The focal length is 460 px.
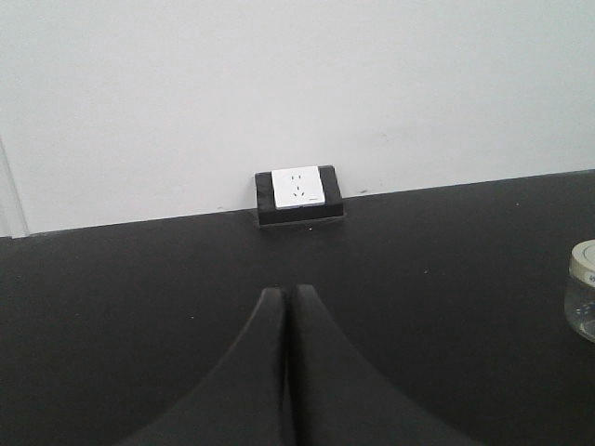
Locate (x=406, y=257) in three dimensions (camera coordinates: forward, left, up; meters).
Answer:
(0.620, -0.159, -0.074)

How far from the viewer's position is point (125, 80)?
76.1 cm

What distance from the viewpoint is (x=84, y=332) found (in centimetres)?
52.6

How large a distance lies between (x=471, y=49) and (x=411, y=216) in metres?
0.305

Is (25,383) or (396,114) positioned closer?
(25,383)

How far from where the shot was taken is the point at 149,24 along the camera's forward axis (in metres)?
0.734

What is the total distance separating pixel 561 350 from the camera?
0.428 meters

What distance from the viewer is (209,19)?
738 mm

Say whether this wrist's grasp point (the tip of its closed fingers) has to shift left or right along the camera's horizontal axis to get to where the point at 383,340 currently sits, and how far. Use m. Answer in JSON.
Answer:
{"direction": "right", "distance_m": 0.095}

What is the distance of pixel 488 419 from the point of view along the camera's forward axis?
362 mm

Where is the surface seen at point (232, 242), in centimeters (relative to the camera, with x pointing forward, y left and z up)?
(72.0, 8.7, -6.1)

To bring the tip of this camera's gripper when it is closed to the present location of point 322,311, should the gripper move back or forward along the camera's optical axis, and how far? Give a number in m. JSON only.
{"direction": "back", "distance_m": 0.021}

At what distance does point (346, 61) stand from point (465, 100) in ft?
0.737

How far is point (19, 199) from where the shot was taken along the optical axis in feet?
2.663

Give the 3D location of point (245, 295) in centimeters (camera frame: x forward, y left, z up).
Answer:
(56.6, 5.2, -11.5)

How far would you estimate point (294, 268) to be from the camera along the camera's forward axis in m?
0.623

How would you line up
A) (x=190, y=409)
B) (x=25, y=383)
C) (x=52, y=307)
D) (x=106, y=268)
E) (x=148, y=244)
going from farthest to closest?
1. (x=148, y=244)
2. (x=106, y=268)
3. (x=52, y=307)
4. (x=25, y=383)
5. (x=190, y=409)

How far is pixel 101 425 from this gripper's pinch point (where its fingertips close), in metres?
0.353

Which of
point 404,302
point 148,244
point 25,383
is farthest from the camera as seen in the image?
point 148,244

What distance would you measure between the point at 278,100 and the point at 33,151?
0.426m

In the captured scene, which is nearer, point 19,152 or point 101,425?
point 101,425

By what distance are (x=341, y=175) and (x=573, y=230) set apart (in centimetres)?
36.9

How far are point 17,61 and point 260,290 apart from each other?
21.43 inches

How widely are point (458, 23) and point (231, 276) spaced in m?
0.554

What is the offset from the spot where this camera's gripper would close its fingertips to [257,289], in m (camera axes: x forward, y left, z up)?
(0.458, 0.038, -0.079)

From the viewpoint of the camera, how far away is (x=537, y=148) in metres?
0.857
